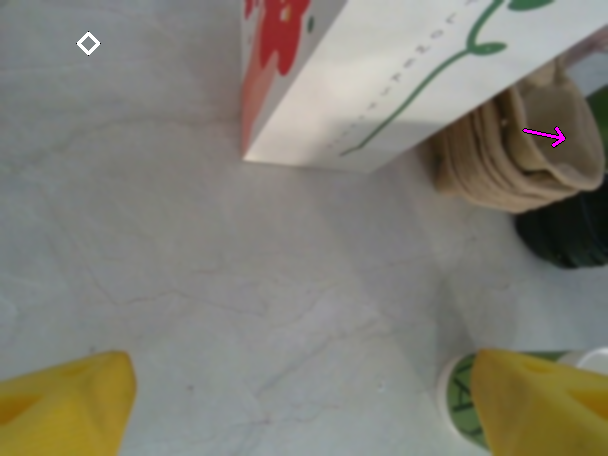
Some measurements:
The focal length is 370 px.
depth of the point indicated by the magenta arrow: 293 mm
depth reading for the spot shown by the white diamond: 249 mm
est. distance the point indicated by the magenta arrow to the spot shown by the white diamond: 359 mm
